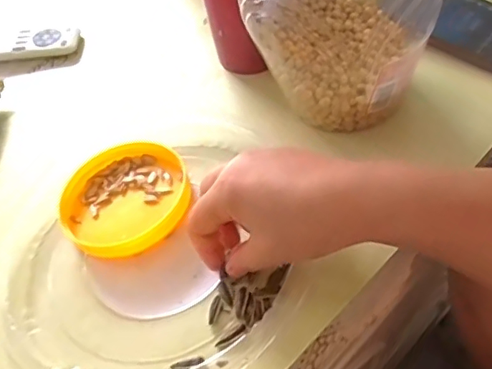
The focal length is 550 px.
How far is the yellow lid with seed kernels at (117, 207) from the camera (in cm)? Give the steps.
Opposite edges: (59, 200), (192, 200)
Real size ≈ 10.4 cm
Size in pixels = 192 - 59 = 133 px
Distance = focal length * real size / size in pixels = 550 * 10.4 / 133 = 43.0 cm
